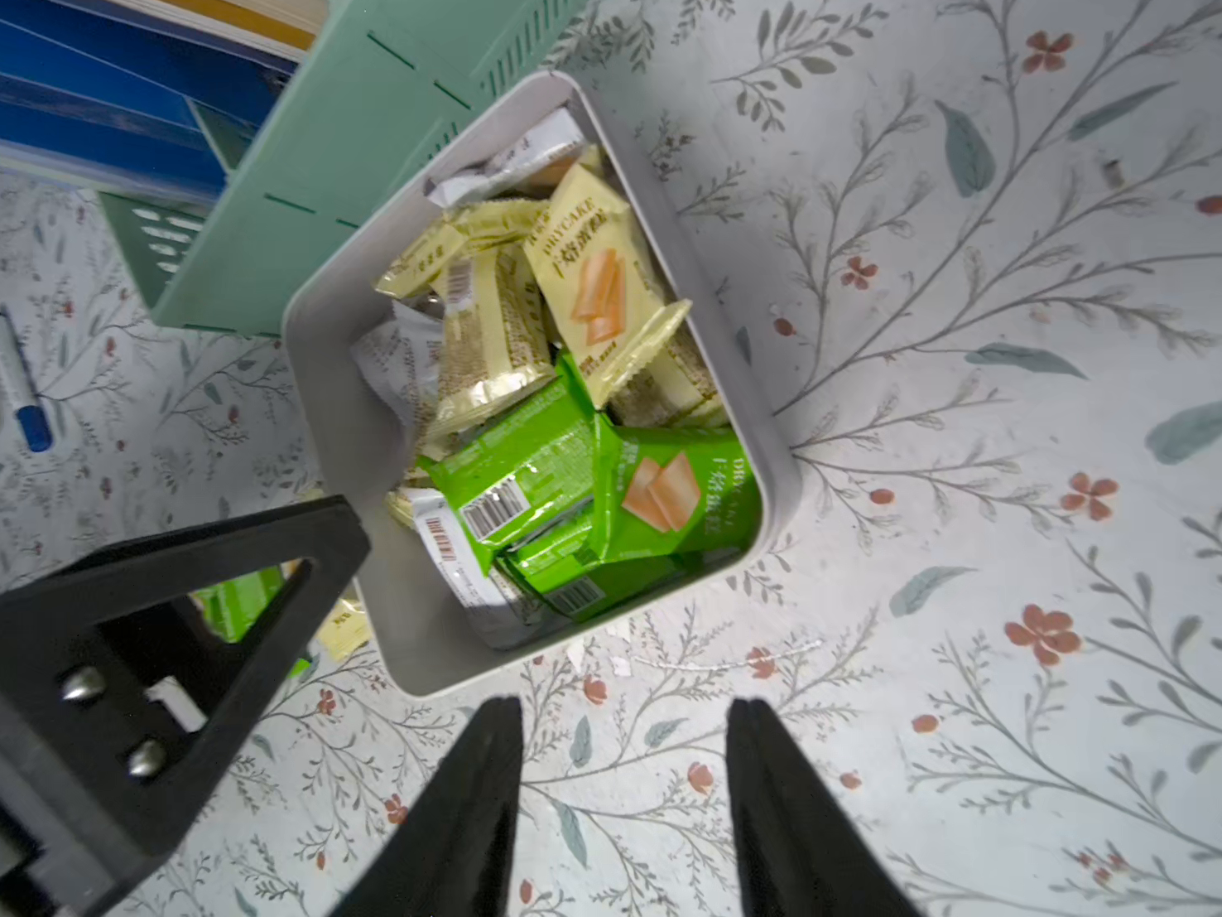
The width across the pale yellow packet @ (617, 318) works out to 4.4 cm.
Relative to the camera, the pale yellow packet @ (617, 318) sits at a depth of 19.5 cm.
